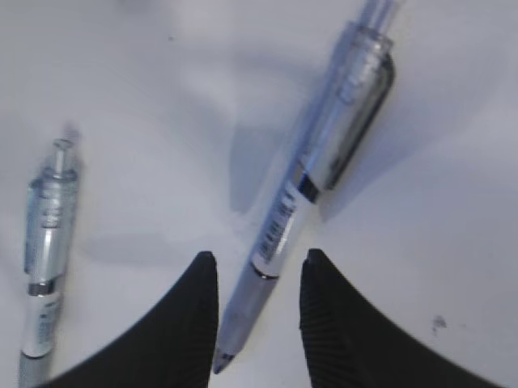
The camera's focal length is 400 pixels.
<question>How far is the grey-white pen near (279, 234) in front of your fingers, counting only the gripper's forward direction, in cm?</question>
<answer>1.1cm</answer>
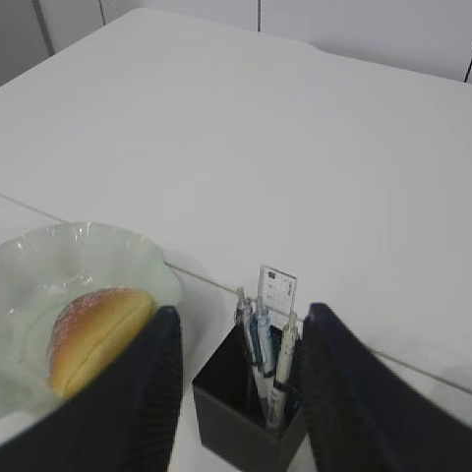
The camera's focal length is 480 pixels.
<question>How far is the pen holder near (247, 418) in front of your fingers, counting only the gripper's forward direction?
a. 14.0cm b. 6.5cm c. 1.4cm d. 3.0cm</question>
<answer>a</answer>
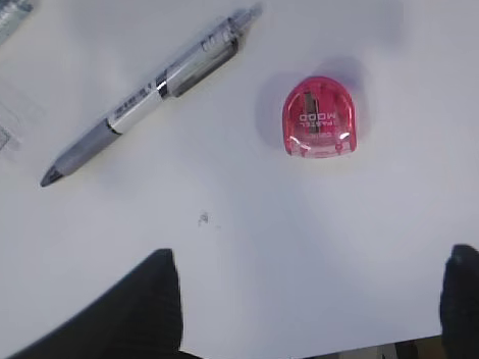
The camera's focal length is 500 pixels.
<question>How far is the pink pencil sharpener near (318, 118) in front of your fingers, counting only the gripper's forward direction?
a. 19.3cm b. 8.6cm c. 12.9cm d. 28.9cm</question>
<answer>c</answer>
